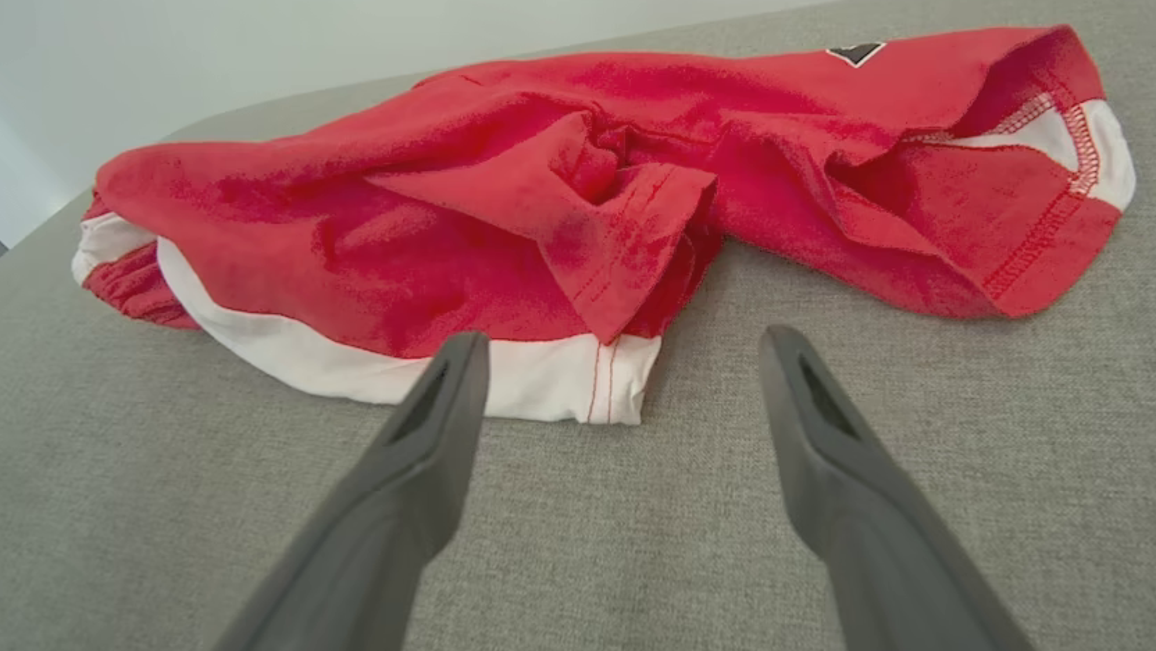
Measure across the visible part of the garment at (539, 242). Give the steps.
True size ≈ 38.6 cm
Opposite edges: (74, 271), (1125, 206)
Size in pixels = √((1125 - 74)² + (271 - 206)²) = 1053 px
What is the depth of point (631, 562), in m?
0.17
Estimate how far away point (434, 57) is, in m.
0.67
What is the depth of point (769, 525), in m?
0.17
